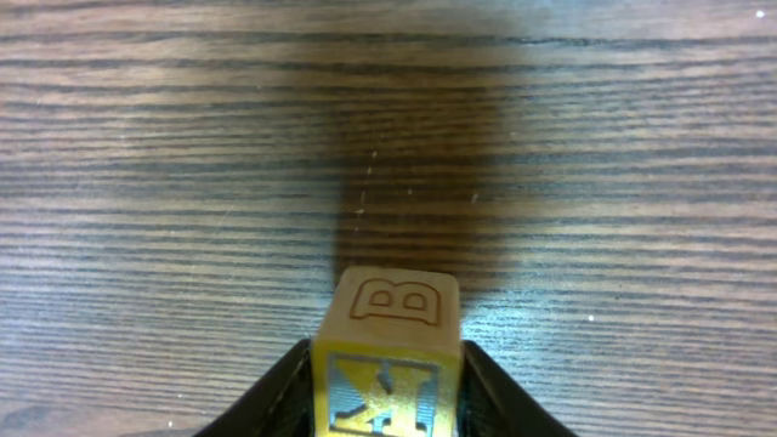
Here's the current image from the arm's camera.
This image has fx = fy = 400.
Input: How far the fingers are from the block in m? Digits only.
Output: 0.018
